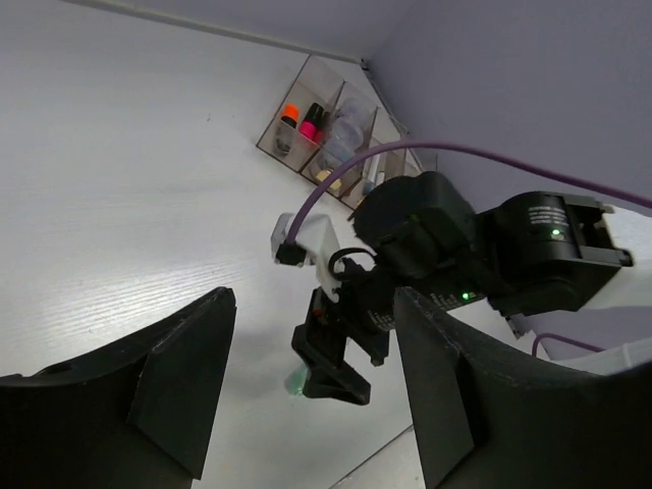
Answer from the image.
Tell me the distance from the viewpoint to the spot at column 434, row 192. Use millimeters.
266mm.
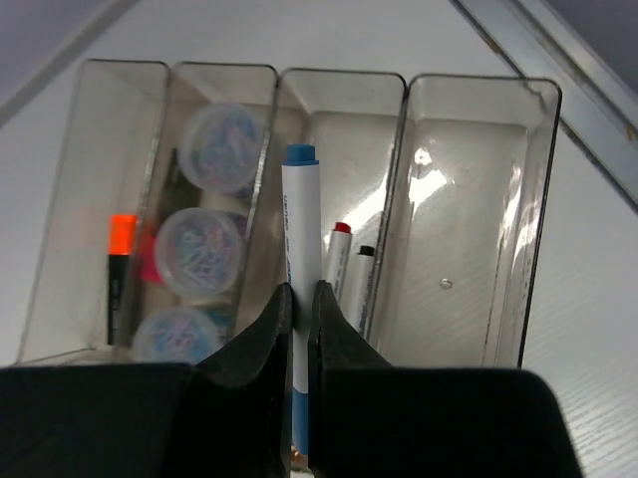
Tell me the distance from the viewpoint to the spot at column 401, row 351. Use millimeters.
264mm.
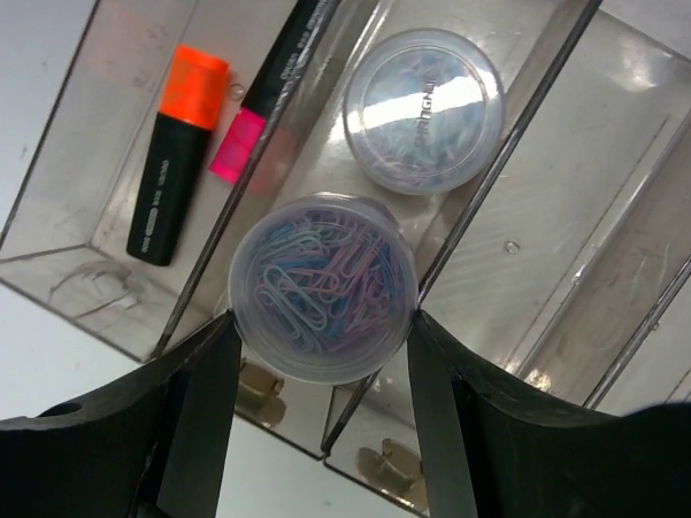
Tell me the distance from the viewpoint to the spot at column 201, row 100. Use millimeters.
209mm.
